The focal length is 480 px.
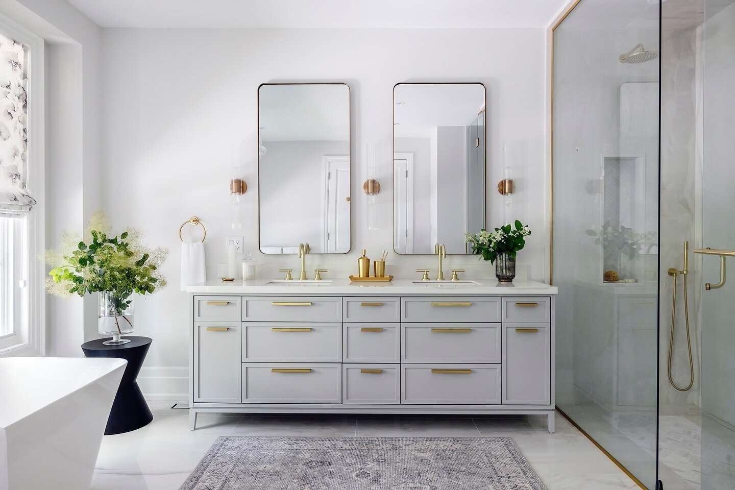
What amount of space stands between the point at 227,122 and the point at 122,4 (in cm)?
96

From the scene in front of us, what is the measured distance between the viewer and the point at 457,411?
2.84 meters

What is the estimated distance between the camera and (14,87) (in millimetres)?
2889

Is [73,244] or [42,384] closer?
[42,384]

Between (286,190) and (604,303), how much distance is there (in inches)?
84.5

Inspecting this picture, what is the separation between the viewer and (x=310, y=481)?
2273mm

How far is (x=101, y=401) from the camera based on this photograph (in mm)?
2039

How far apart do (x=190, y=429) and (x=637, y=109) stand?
3018 millimetres

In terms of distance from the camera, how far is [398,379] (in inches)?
112

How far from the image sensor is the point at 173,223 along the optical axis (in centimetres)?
344

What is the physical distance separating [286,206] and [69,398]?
6.19 feet

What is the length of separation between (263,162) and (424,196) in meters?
1.17

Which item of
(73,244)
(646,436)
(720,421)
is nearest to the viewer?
(720,421)

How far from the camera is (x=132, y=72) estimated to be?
11.2 feet

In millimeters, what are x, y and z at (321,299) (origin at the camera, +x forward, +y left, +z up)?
(2854, 273, -325)

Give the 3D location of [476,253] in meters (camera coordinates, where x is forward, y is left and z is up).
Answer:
(3.24, -0.74, -0.06)

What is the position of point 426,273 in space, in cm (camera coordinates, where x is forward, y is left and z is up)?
(332, -41, -20)

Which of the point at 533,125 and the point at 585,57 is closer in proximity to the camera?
the point at 585,57

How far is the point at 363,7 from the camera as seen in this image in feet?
10.2

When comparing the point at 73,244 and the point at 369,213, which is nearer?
the point at 73,244

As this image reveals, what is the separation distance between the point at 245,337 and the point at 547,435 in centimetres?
189

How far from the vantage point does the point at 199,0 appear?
3.02 meters

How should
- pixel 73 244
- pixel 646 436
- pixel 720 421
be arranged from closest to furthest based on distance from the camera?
pixel 720 421, pixel 646 436, pixel 73 244
